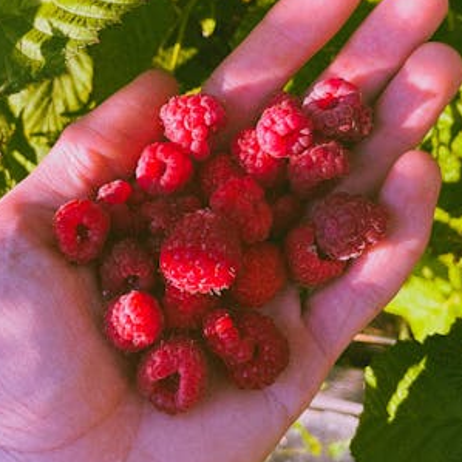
Determine the physical width of the pile of raspberry at (221, 235). I need it in centimeters. Roughly is fine.

6

Could you estimate how far the pile of raspberry at (221, 235) is from the camera, in centimeters? Roughly is fine.

35

Determine the physical width of the red raspberry at (201, 254). I need it in centimeters. Roughly is fine.

2

what depth is the red raspberry at (201, 254) at
I need it in centimeters. Roughly is fine.

34

